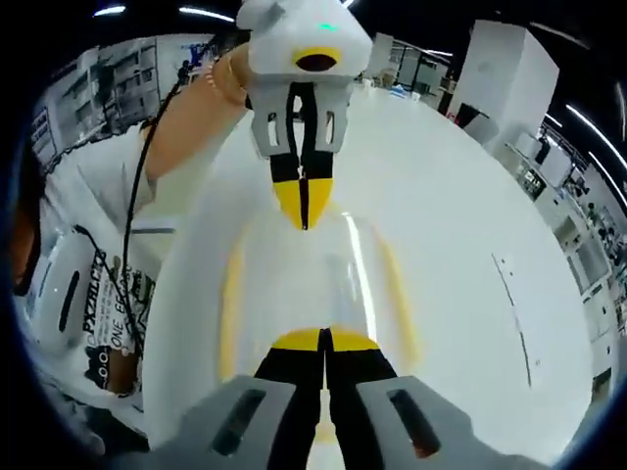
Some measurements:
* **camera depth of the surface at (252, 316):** 21 centimeters
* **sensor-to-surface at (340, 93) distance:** 14 centimeters
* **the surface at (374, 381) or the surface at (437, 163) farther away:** the surface at (437, 163)
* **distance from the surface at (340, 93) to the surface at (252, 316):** 23 centimeters
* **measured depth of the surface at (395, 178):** 41 centimeters
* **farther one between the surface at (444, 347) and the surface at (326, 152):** the surface at (444, 347)
